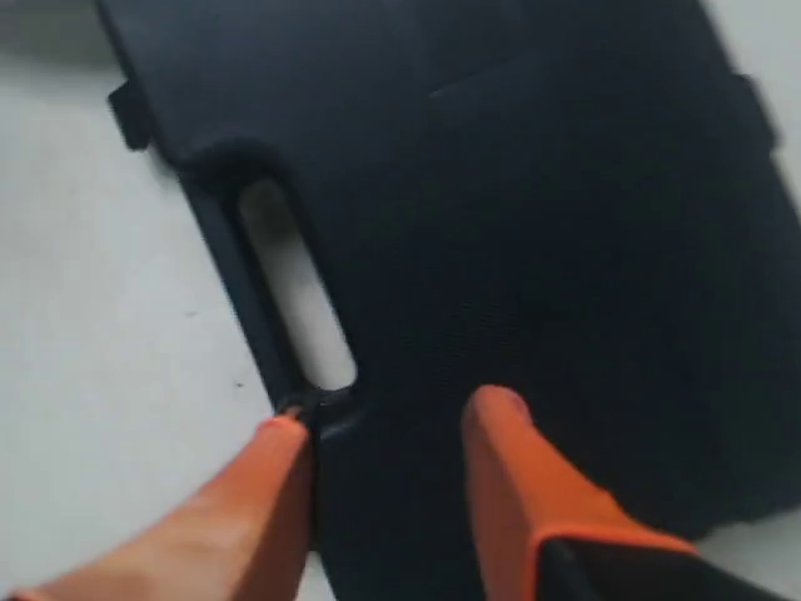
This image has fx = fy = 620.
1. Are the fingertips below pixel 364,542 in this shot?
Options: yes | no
no
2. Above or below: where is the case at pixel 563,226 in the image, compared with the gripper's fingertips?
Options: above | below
above
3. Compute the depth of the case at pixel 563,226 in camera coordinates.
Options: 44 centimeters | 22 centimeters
22 centimeters
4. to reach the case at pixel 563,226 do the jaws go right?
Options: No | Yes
Yes
